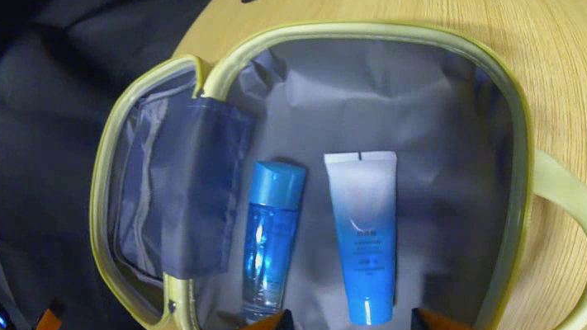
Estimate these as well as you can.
[request] For this photo, is point (267, 75) or point (383, 214) closer to the camera? Answer in JSON.
[reply] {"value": "point (383, 214)"}
[request] For this photo, is point (171, 87) or point (299, 136) closer to the camera? Answer in JSON.
[reply] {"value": "point (299, 136)"}
[request] For this photo, is point (554, 195) or point (250, 19) closer to the camera? Answer in JSON.
[reply] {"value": "point (554, 195)"}
[request] Say how far point (171, 87) is from point (211, 40). (Unit: mm) A rough figure will do. Answer in JSON.
[reply] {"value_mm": 112}
[request] how far is it point (554, 195) to point (267, 75)
(Unit: mm) A rough figure will do. Answer in JSON.
[reply] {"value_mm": 222}
[request] What's the distance between point (250, 19) and point (383, 214) in mm? A rough figure will do. Answer in JSON.
[reply] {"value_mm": 318}
[request] 540 mm — is point (211, 40) closer than that to the camera? Answer in JSON.
[reply] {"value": true}
